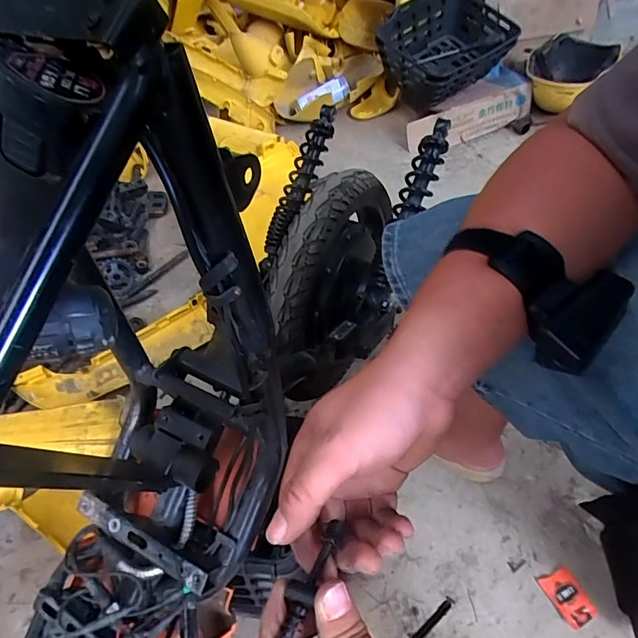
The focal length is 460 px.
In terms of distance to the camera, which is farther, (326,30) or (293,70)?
(326,30)

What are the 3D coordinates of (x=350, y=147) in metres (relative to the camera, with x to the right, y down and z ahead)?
(0.092, -0.496, 1.318)

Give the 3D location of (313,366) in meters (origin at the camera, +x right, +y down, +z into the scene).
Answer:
(-0.007, 0.061, 0.580)

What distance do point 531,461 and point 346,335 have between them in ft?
1.414

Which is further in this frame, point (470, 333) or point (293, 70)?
point (293, 70)

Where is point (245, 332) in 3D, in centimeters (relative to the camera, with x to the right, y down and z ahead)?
(-5.6, 1.0, 34.7)

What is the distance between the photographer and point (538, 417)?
0.416m

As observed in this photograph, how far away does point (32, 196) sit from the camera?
223mm

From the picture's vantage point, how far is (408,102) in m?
1.305

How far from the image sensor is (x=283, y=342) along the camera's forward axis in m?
0.621

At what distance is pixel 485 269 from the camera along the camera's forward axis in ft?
0.960

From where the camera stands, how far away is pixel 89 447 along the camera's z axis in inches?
23.35

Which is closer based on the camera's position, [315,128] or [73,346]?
[73,346]

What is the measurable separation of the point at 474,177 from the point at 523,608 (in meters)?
1.001

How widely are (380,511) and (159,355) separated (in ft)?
2.439

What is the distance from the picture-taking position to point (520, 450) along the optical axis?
2.576ft

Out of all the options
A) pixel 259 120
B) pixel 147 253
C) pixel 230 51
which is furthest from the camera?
pixel 230 51

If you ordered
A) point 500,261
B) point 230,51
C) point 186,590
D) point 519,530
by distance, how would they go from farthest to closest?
1. point 230,51
2. point 519,530
3. point 186,590
4. point 500,261

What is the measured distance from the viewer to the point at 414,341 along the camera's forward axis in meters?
0.270

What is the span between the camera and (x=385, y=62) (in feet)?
4.244

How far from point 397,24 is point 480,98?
321 millimetres

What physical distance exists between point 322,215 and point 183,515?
40.7 cm

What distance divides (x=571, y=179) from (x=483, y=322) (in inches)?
4.81
